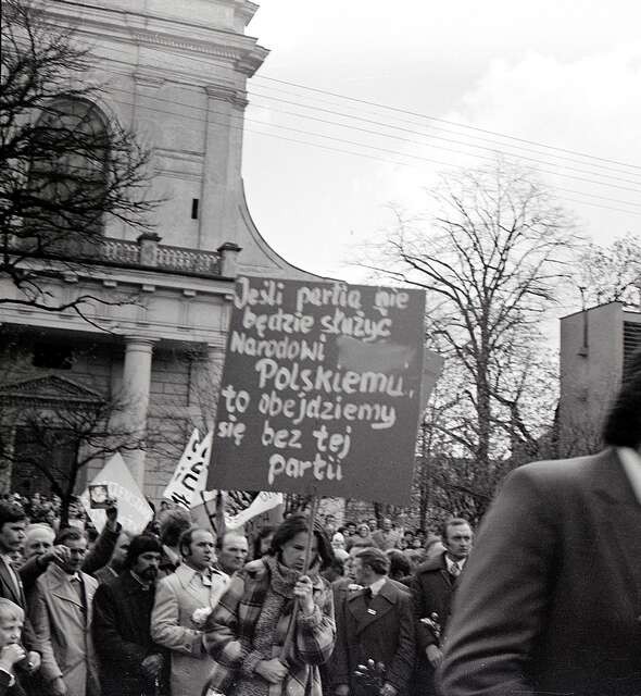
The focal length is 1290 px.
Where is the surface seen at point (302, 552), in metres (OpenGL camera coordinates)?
(-0.10, -1.11, -6.95)

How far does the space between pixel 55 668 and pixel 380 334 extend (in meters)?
2.95

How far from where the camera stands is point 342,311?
800 centimetres

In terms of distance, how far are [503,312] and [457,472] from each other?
9.40m

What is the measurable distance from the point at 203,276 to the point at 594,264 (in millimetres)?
11660

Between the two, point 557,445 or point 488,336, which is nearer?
point 557,445

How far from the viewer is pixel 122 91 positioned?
42.6m

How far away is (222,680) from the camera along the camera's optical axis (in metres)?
6.67

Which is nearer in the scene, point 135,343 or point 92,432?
point 92,432

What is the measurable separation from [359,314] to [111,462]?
28.5ft

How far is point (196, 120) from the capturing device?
43688 mm

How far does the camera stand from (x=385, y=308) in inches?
313

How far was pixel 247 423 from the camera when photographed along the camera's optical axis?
25.8 feet

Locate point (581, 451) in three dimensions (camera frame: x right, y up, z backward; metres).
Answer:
(4.59, -1.82, -22.59)

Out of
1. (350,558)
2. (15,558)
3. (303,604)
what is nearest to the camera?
(303,604)

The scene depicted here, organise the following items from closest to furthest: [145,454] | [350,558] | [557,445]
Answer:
1. [350,558]
2. [557,445]
3. [145,454]

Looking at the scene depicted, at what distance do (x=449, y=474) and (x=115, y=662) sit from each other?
1846cm

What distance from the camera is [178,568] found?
27.5 feet

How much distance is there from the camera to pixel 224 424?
7777mm

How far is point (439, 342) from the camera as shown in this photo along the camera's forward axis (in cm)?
3494

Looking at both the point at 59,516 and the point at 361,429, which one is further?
the point at 59,516

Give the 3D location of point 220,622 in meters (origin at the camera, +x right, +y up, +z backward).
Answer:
(-0.52, -1.42, -6.68)

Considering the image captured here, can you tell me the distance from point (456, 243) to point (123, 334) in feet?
34.6
